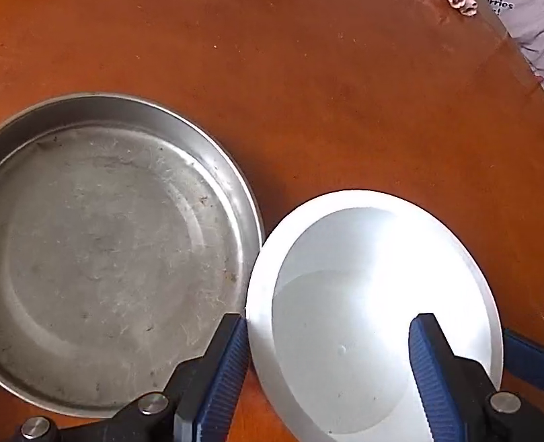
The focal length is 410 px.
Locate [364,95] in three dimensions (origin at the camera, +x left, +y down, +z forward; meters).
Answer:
(-0.062, -0.088, 0.273)

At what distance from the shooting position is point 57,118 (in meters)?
0.171

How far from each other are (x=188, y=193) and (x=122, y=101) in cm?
5.4

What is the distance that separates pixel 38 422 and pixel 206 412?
4.0 centimetres

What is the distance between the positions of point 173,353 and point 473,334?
12.1 centimetres

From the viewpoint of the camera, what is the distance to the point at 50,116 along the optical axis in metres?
0.167

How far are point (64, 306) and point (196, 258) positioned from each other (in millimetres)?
61

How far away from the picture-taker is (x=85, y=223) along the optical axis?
168mm

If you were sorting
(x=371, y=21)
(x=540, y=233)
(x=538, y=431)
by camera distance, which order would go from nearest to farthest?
(x=538, y=431) < (x=540, y=233) < (x=371, y=21)

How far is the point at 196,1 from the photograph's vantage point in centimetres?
26.0

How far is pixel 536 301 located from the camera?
243 millimetres

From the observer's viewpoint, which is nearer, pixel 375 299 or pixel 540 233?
pixel 375 299

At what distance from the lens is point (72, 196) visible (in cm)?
17.0

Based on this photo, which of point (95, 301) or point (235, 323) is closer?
point (235, 323)

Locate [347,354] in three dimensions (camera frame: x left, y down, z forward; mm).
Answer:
(-29, 53, 157)

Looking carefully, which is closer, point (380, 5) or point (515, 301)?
point (515, 301)

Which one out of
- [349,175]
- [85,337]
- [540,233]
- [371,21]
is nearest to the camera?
[85,337]

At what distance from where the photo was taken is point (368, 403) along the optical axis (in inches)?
5.72

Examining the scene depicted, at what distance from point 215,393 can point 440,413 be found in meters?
0.053

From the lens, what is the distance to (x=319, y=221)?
0.486 ft

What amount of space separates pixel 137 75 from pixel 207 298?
0.131 m

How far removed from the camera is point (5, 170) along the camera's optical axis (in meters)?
0.158

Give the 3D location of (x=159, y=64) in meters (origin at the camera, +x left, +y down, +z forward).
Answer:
(0.068, -0.090, 0.223)
